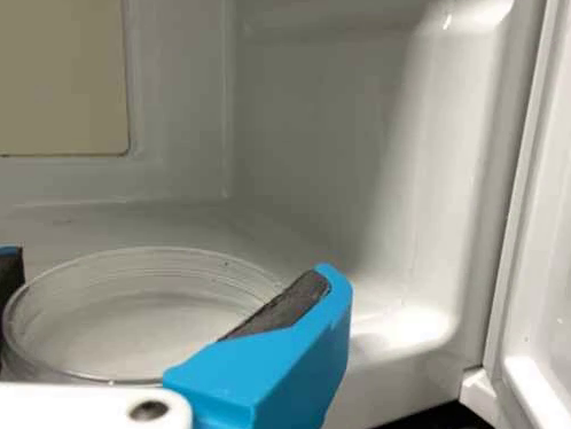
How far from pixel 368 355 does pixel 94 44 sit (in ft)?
0.970

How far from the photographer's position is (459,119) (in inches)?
7.96

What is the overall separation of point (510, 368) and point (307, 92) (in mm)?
200

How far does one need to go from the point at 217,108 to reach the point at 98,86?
8.8 cm

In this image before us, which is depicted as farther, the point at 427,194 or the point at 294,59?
the point at 294,59

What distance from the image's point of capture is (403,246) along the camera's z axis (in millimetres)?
243

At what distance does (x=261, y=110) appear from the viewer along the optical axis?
0.383m

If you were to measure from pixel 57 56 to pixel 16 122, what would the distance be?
0.178 ft

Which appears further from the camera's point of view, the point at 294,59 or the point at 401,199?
the point at 294,59

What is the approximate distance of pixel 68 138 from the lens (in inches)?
15.37

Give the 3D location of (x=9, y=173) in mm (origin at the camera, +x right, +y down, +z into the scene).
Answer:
(-198, -29, 384)

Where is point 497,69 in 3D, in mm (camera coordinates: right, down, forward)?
(76, -52, 186)

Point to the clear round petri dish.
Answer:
(132, 318)

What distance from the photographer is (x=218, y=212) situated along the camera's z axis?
413 mm

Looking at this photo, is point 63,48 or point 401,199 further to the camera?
point 63,48

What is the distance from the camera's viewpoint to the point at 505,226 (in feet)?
0.649

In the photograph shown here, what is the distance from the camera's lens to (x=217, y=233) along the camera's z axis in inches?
14.62

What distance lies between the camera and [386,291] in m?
0.256
